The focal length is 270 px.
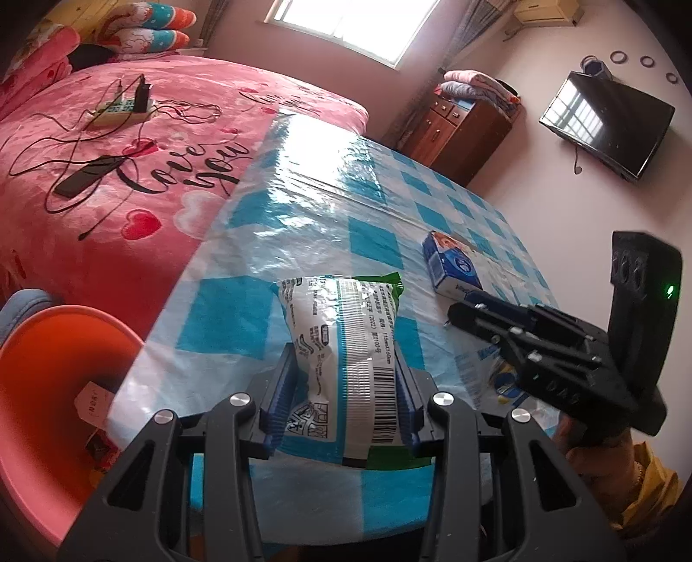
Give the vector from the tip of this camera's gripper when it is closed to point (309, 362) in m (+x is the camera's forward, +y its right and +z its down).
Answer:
(-0.032, -0.012, -0.004)

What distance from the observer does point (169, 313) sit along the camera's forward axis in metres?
0.143

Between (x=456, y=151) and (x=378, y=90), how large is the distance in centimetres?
127.0

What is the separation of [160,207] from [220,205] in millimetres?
87

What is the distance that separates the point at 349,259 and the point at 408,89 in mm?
2697

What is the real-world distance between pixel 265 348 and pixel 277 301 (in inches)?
1.36

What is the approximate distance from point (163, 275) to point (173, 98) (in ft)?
2.260

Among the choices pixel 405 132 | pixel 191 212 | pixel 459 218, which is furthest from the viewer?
pixel 405 132

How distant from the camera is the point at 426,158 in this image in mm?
1686

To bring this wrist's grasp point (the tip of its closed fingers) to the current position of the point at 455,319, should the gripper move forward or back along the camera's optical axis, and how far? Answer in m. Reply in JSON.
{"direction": "forward", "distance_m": 0.031}

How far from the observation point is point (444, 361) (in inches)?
7.58

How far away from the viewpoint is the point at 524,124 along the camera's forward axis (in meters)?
1.139

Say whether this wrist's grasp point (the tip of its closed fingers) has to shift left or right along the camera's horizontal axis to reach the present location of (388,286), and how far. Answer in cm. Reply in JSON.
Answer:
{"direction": "right", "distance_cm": 2.4}

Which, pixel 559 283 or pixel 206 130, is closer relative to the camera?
pixel 206 130

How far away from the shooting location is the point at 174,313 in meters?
0.143

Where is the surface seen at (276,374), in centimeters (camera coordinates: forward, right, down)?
(9.0, -2.4, 3.3)

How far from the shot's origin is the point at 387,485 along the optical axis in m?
0.114

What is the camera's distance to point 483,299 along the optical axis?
0.598 feet

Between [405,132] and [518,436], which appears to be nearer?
[518,436]

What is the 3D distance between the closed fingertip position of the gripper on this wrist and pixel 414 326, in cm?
9.3

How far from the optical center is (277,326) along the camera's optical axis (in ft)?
0.500

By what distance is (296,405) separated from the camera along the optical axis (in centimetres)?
9.4

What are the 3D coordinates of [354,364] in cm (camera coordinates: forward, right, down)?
(9.1, 0.4, 2.9)

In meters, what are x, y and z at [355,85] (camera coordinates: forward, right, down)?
(2.081, 0.129, -1.927)

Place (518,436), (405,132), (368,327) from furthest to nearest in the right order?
(405,132) > (368,327) > (518,436)

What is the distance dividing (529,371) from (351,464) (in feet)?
0.302

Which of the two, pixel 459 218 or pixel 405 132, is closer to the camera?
pixel 459 218
